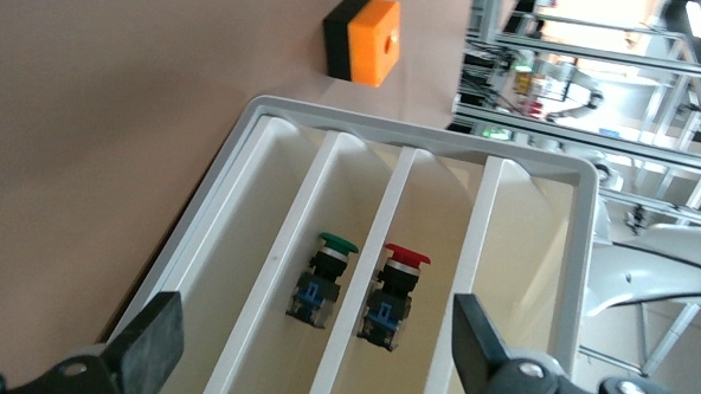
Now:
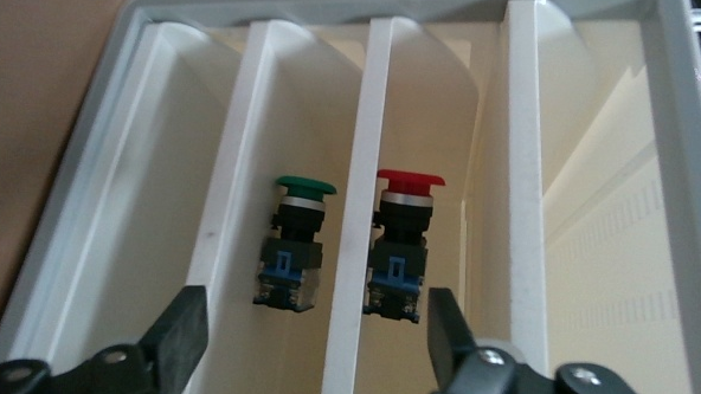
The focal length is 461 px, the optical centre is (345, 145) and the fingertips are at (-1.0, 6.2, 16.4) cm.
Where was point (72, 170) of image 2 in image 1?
[197, 207]
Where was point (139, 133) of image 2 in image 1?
[243, 184]
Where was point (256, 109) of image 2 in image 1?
[320, 185]
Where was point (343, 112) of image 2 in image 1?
[376, 199]
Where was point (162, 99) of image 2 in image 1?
[260, 164]
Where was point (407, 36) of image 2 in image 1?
[425, 160]
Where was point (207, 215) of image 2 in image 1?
[276, 246]
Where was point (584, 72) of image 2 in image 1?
[541, 210]
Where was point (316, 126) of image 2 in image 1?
[356, 201]
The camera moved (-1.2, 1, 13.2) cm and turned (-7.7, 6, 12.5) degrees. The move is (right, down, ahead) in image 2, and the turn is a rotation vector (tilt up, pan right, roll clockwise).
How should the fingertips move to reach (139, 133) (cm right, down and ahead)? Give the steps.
In image 1: (243, 184)
Lens distortion: small
With the camera's turn undone = (243, 184) rotated by (7.7, -6, -12.5) degrees = (196, 150)
Shift in x = 196 - 139 = 57 px
Pixels from centre = 196 - 345 = -149 px
Depth = (focal length * move right - pixels from centre * move ahead) / shift = (461 * (-1.2) - (-149) * 13.2) / 57 = (-553.2 - (-1966.8)) / 57 = 1413.6 / 57 = 24.8 cm
Right of the camera ~ -11.3 cm
Down from the camera ~ -0.7 cm
From the fingertips = (right, down, depth) - fingertips = (-11.3, -0.7, 24.8) - (-1.0, 6.2, 16.4) = (-10.3, -6.9, 8.4) cm
Between the fingers? no
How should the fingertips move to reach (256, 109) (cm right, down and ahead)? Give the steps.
In image 1: (320, 185)
Lens distortion: small, but the shift is too small to rely on once the turn is undone
Depth ~ 23.7 cm
Right of the camera = (x - centre x) * depth / focal length = (256 - 345) * 23.7 / 461 = -4.6 cm
Down from the camera = (y - centre y) * depth / focal length = (109 - 145) * 23.7 / 461 = -1.9 cm
From the fingertips = (right, down, depth) - fingertips = (-4.6, -1.9, 23.7) - (-1.0, 6.2, 16.4) = (-3.6, -8.1, 7.3) cm
Between the fingers? no
